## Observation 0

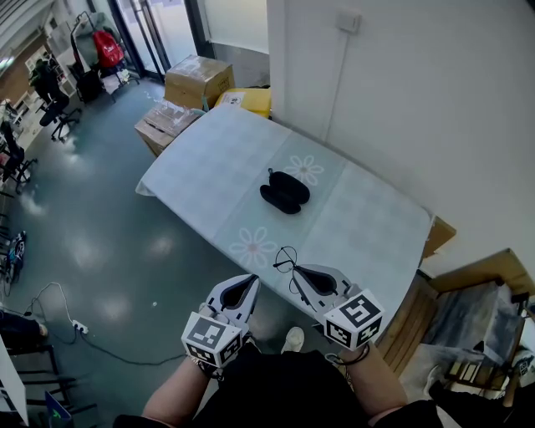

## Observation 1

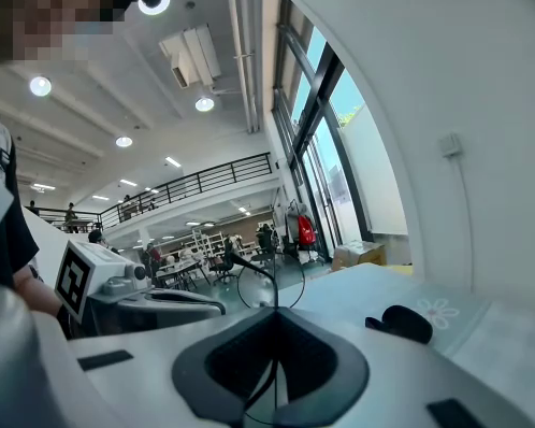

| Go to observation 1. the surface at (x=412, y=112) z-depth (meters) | 0.55 |
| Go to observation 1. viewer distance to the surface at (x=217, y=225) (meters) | 5.84 |
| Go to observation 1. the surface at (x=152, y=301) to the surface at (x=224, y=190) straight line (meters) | 5.36 |
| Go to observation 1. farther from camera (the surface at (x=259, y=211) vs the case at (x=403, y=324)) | surface at (x=259, y=211) |
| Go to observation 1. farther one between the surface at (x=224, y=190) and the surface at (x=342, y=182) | surface at (x=224, y=190) |
